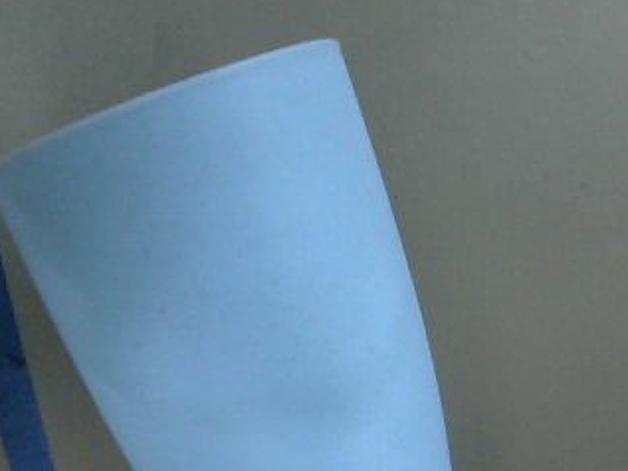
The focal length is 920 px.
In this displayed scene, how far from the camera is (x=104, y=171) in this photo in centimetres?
16.0

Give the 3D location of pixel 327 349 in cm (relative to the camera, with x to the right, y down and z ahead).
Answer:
(0.3, 2.1, 17.3)

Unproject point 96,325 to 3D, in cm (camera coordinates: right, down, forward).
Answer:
(-4.1, 1.7, 17.4)

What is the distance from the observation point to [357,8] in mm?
247

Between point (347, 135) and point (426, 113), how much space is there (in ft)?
0.24

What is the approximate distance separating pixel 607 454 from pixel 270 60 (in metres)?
0.15

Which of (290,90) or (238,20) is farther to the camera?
(238,20)

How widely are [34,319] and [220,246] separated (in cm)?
8.4

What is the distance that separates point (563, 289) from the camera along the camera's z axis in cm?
25.4

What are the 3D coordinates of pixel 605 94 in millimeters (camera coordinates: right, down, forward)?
(81, -40, 260)

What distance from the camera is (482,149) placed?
251 millimetres

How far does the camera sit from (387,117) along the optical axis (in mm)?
247

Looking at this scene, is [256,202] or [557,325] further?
[557,325]

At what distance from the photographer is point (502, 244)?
0.25 meters

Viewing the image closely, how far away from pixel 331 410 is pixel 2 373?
0.303 ft

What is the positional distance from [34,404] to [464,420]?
0.363 ft

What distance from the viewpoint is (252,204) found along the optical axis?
163mm

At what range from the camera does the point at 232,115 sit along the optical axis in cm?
16.1

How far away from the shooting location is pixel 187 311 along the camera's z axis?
0.17 m

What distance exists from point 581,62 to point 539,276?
61 mm

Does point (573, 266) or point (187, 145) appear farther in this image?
point (573, 266)
